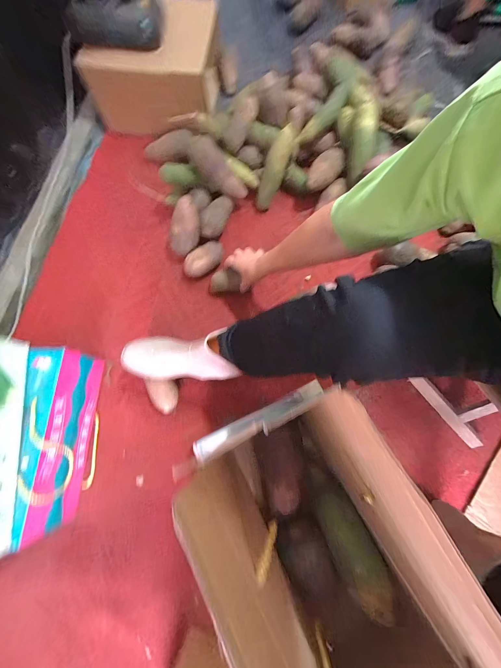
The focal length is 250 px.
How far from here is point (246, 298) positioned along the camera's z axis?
67.9 cm

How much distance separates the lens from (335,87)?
26.37 inches

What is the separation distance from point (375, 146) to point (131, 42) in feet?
2.732

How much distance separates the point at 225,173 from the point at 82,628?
1072 millimetres

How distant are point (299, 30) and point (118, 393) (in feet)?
4.820

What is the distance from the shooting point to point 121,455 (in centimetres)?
56.9

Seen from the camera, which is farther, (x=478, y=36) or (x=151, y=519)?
(x=478, y=36)

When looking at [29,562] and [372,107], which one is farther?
[372,107]

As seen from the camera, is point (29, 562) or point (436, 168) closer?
point (436, 168)

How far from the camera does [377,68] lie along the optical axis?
861 mm

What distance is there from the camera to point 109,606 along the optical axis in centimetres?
49.1

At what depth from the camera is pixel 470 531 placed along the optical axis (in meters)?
0.414

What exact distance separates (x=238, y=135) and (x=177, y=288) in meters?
0.493

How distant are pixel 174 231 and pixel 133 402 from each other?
44.2 cm

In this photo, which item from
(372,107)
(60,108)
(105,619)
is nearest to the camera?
(105,619)

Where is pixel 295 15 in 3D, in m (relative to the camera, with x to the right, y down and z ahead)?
(0.167, -1.183, 0.913)

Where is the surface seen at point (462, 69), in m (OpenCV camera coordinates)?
(0.839, -1.049, 0.973)

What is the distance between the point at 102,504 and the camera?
539mm

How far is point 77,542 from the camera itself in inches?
20.18

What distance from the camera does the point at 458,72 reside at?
3.218 ft

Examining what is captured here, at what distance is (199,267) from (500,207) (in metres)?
0.595

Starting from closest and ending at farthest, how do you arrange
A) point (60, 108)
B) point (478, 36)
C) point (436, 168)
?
1. point (436, 168)
2. point (60, 108)
3. point (478, 36)

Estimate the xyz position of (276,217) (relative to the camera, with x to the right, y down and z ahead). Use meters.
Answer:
(0.078, -0.356, 0.750)
